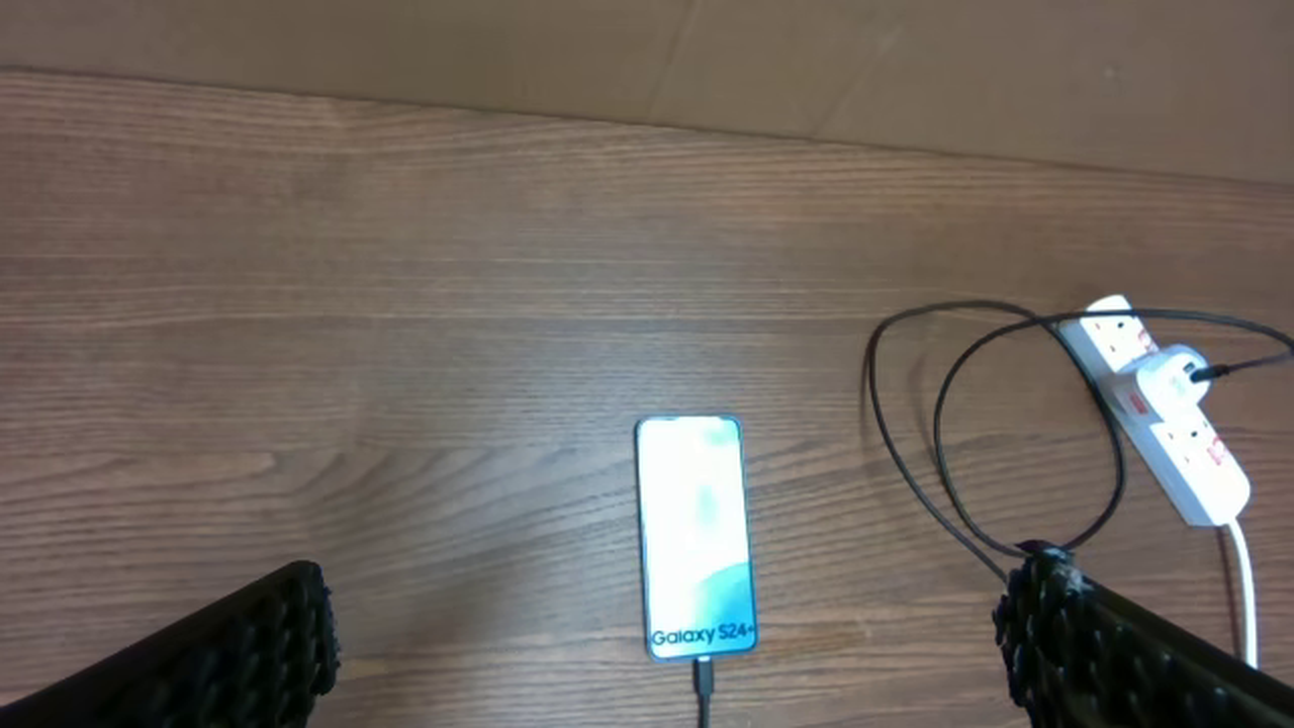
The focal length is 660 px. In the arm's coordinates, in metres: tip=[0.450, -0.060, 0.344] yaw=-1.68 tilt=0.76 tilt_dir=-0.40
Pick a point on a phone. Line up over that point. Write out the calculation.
Phone: pixel (698, 573)
Going straight down, the gripper lands at: (503, 557)
Gap right in the picture ≈ 0.128 m
Gap up in the picture ≈ -0.010 m
Picture right, in the arm's axes = (cos(yaw), sin(yaw)) = (cos(-1.68), sin(-1.68)) = (-0.109, -0.994)
Picture up, in the arm's axes = (-sin(yaw), cos(yaw)) = (0.994, -0.109)
Move = gap right × picture right + gap up × picture up = 0.128 × (-0.109, -0.994) + (-0.010) × (0.994, -0.109) = (-0.024, -0.126) m
Target = tip + move = (0.450, -0.060) + (-0.024, -0.126) = (0.426, -0.186) m
Length of the move = √((-0.024)² + (-0.126)²) = 0.128 m
Lined up already (within 0.02 m)? 0.128 ≥ 0.02, so no
